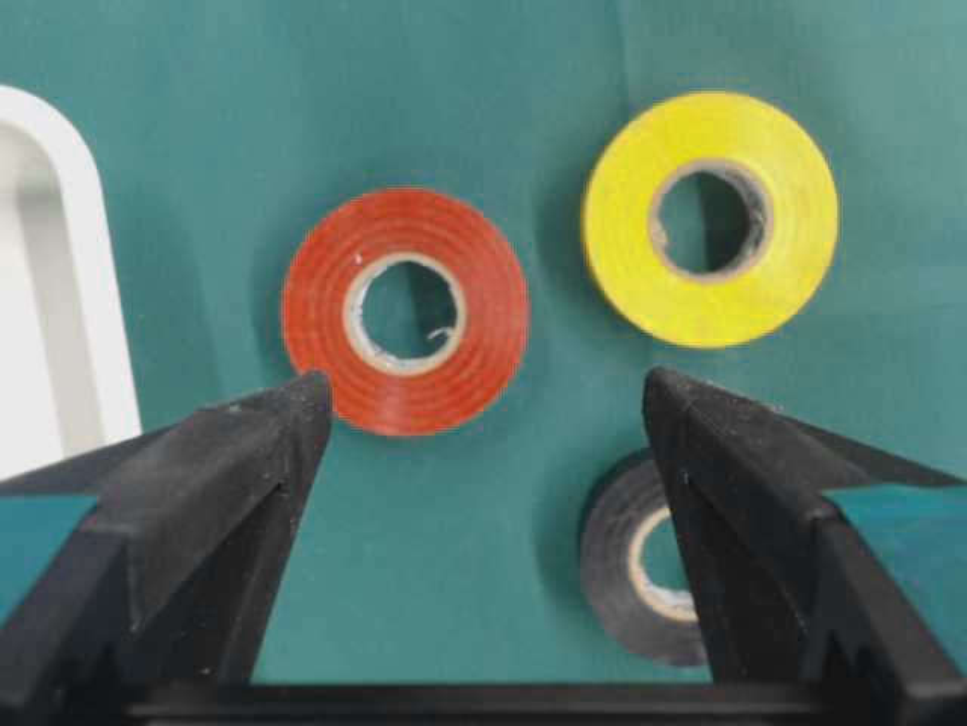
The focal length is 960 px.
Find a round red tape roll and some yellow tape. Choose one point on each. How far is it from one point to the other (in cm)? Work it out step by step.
Round red tape roll: pixel (395, 397), depth ≈ 29.1 cm
Yellow tape: pixel (733, 136), depth ≈ 28.3 cm
Gap across the image ≈ 12.6 cm
Depth gap = 29.1 - 28.3 = 0.8 cm
Total distance = √(gap across the image² + depth gap²) = √(12.6² + 0.8²) = 12.6 cm
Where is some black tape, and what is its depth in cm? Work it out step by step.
Position in the image: (650, 619)
Edge pixels: (605, 473), (654, 659)
Size in pixels = √((654 - 605)² + (659 - 473)²) = 192 px
Physical size ≈ 5.9 cm
Depth = focal length · physical size / size in pixels = 960 · 5.9 / 192 = 29.5 cm
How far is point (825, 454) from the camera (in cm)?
11.5
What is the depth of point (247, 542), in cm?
13.6
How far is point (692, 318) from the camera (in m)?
0.287
